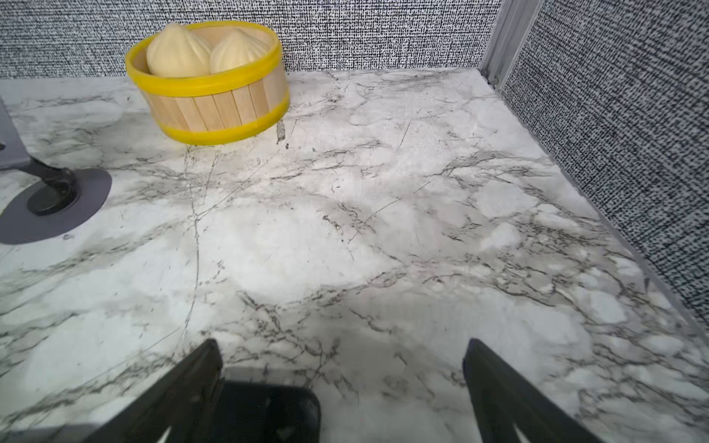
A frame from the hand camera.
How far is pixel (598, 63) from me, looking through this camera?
In this image, the depth of pixel (598, 63) is roughly 27.6 cm.
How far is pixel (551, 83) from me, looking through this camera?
In this image, the depth of pixel (551, 83) is roughly 33.3 cm.
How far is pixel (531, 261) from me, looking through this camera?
In this image, the depth of pixel (531, 261) is roughly 18.7 cm.
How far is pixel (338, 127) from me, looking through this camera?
In this image, the depth of pixel (338, 127) is roughly 29.6 cm.
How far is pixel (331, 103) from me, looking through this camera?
In this image, the depth of pixel (331, 103) is roughly 32.9 cm.
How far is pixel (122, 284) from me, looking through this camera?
In this image, the depth of pixel (122, 284) is roughly 17.9 cm.
